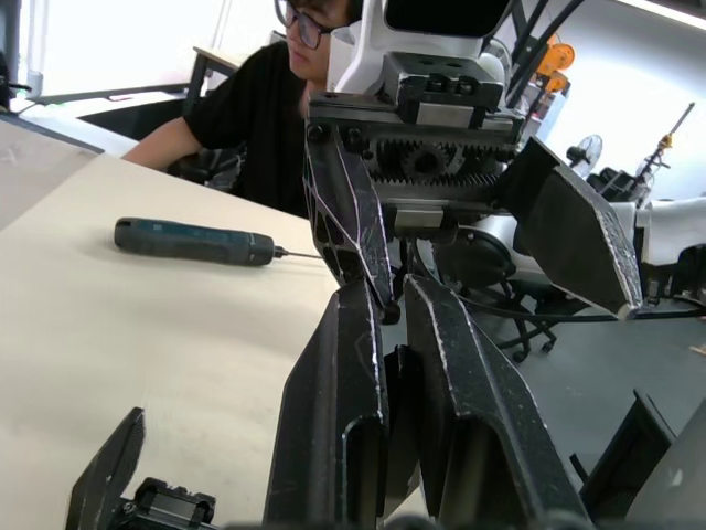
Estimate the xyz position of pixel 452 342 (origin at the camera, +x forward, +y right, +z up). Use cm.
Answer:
(6.6, 1.5, -1.2)

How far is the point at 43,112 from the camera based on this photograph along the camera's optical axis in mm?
975

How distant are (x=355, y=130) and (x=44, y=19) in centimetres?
143.5

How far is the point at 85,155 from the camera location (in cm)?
60.5

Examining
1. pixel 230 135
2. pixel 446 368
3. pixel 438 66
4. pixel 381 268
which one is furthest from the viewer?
pixel 230 135

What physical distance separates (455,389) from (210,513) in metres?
0.183

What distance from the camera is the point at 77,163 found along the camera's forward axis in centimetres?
57.4

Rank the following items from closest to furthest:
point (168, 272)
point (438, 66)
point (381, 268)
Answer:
point (381, 268) → point (438, 66) → point (168, 272)

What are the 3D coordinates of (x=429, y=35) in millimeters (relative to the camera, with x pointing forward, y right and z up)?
(143, 25, 75)

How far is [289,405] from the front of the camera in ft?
0.206

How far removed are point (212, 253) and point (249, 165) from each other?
0.551m

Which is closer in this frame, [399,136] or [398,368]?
[398,368]

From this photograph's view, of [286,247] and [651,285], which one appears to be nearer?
[651,285]

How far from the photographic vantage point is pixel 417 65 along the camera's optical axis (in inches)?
5.34

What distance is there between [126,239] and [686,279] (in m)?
0.463

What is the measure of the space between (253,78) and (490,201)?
0.918m

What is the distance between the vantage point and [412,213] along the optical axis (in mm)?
152

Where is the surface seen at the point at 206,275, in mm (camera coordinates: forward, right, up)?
(469, -157, -14)

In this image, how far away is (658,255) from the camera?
270mm

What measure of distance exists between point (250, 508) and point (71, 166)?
1.654 ft

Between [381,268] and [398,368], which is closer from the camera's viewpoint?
[398,368]

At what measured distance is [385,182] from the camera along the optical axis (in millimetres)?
146

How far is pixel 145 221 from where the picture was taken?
44.6 centimetres
